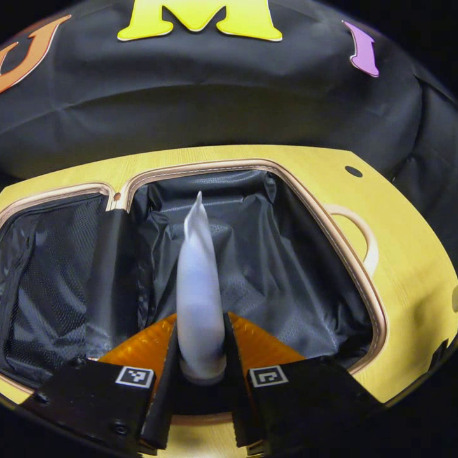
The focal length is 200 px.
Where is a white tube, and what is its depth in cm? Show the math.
Location: (199, 286)
Edges: (176, 290), (219, 287)
Span in pixels = sqrt((219 - 176)**2 + (290 - 287)**2) = 43 px
True span ~ 3.0 cm
Distance from the camera = focal length * true span / span in pixels = 200 * 3.0 / 43 = 14.0 cm
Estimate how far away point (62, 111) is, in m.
0.27
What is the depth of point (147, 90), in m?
0.29
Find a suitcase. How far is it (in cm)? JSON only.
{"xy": [334, 209], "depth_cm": 30.6}
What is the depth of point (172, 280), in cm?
20.8
